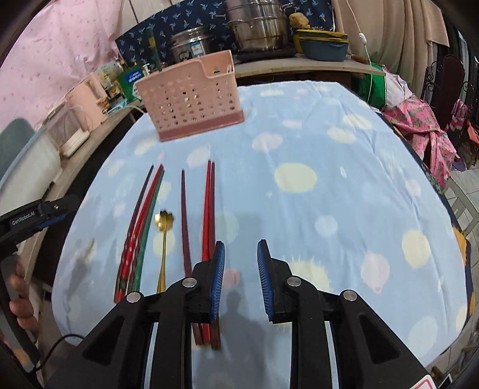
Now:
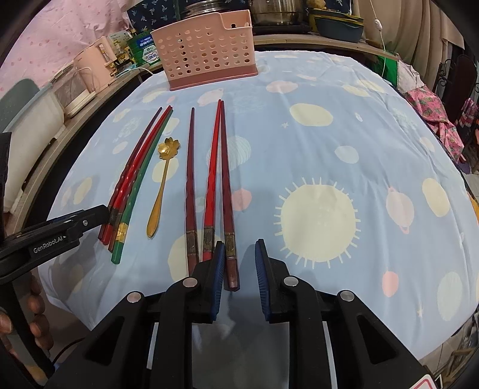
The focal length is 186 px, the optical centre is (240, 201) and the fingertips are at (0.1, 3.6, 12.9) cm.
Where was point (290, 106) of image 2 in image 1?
[275, 169]
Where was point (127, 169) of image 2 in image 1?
[129, 238]
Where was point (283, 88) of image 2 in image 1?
[269, 144]
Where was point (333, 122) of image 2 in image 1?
[316, 184]
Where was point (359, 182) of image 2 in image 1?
[336, 253]
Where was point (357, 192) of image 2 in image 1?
[333, 263]
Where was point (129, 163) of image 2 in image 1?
[130, 232]
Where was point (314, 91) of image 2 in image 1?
[299, 146]
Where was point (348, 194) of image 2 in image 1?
[324, 266]
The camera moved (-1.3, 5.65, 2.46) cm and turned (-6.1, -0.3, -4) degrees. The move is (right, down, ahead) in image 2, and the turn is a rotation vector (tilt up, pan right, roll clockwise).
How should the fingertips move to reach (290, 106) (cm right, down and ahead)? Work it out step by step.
Match in image 1: (275, 169)
Lens distortion: too large to triangulate
Depth ≈ 20.9 cm
Right of the camera ≈ 6.4 cm
Down from the camera ≈ -12.1 cm
Offset = (right, down, depth) - fingertips = (6.4, -12.1, 20.9) - (0.1, 3.6, 12.9) = (6.3, -15.7, 8.0) cm
Between the fingers? no
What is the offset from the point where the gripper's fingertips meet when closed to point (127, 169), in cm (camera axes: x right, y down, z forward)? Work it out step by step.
Match in image 1: (129, 238)
Lens distortion: too large to triangulate
Depth ≈ 19.7 cm
Right of the camera ≈ -14.0 cm
Down from the camera ≈ -3.9 cm
Offset = (right, down, depth) - fingertips = (-14.0, -3.9, 19.7) - (0.1, 3.6, 12.9) = (-14.1, -7.5, 6.8) cm
Between the fingers? no
